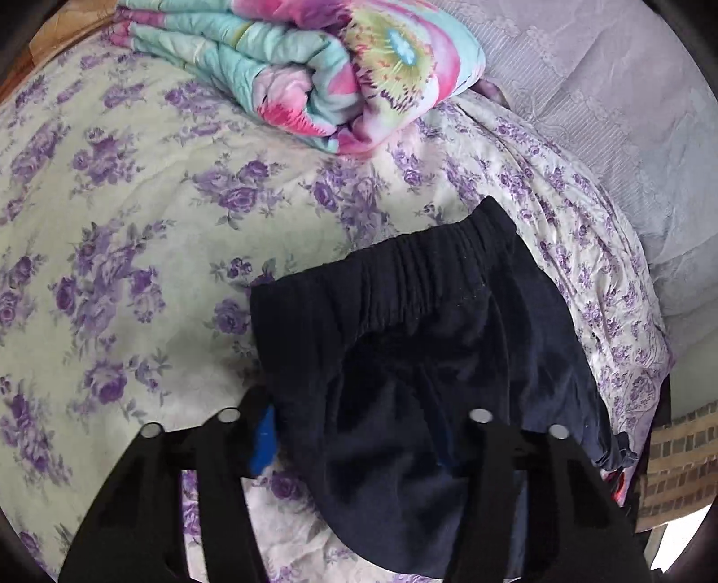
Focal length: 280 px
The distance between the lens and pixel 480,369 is 0.150 metres.
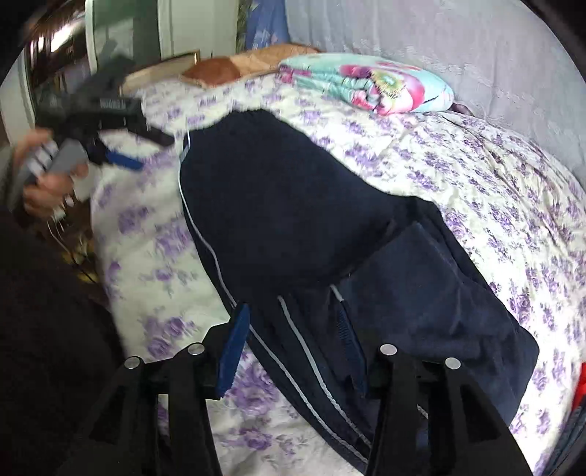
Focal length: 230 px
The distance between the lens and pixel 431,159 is 0.343 metres.
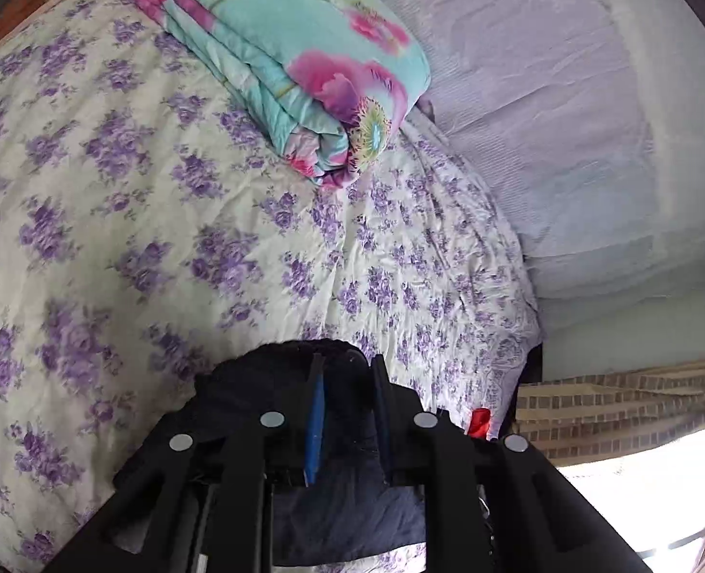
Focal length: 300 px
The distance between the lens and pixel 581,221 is 0.627 metres.
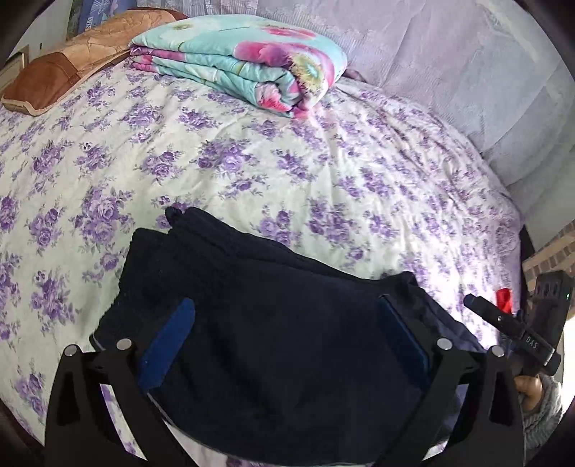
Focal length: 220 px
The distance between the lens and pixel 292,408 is 0.127 metres.
